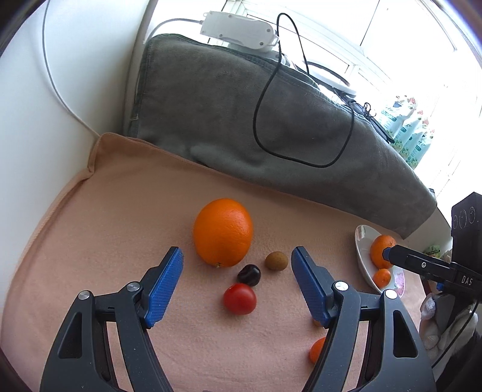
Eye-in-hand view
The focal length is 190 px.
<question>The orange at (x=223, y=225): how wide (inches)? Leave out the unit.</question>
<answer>2.4</answer>
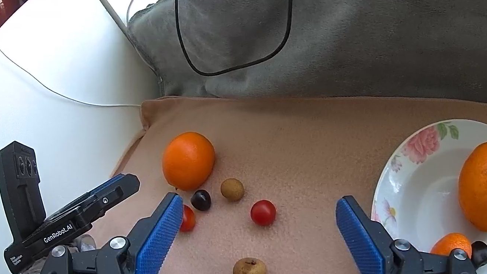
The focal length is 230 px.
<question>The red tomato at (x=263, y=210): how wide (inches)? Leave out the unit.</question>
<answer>1.0</answer>
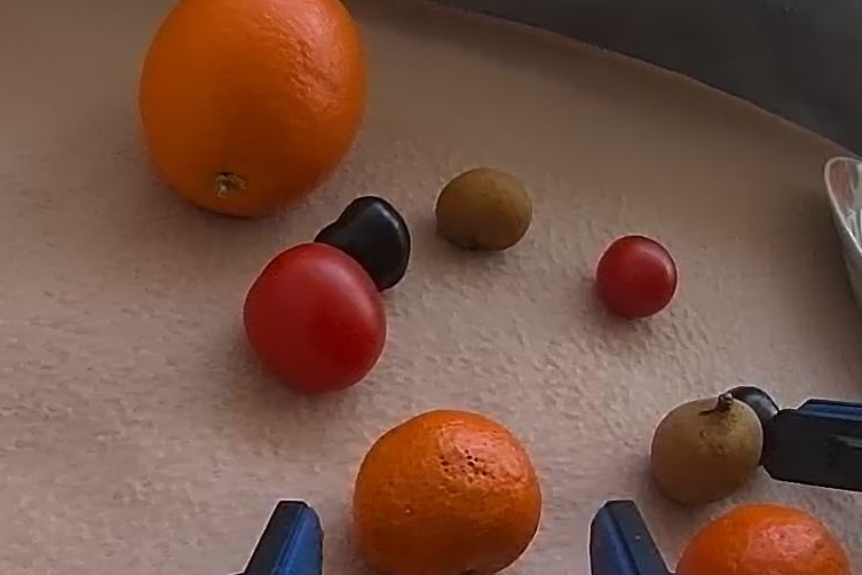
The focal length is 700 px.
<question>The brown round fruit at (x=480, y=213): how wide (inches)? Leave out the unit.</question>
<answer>1.1</answer>
